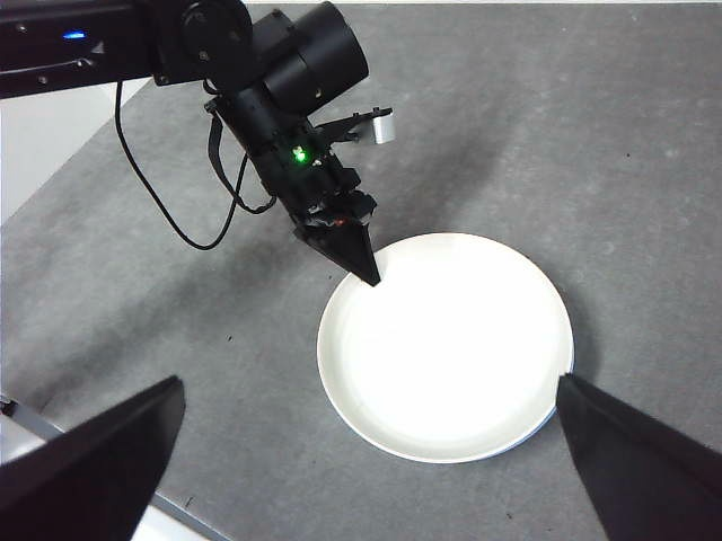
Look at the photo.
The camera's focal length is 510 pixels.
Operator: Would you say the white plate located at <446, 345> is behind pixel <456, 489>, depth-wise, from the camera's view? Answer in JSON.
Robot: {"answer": true}
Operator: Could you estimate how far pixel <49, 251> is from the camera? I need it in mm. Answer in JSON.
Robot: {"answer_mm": 685}
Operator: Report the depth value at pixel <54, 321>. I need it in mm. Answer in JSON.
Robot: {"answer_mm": 605}
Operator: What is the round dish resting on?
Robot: A dark grey surface
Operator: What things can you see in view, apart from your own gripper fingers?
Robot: White plate, black robot arm, black cable, grey surface
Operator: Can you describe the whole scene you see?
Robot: An empty white plate sits on a dark grey surface. A black robot arm with a loose cable and small glowing lights reaches in from the upper left, its tip at the plate's edge. Blurry dark gripper fingers show at the lower left and lower right.
